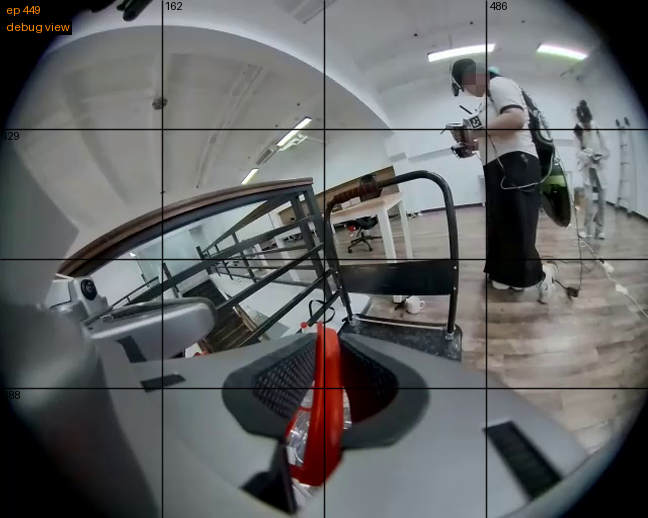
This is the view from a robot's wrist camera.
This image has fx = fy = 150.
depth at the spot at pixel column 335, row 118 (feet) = 10.9
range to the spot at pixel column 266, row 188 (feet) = 2.1
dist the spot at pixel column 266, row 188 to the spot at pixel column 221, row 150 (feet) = 14.9
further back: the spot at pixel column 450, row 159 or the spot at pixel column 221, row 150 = spot at pixel column 221, row 150
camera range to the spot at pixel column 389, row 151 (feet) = 10.4
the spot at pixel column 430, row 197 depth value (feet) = 10.9
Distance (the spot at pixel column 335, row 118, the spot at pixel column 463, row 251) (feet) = 14.4
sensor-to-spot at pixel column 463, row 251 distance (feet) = 4.4
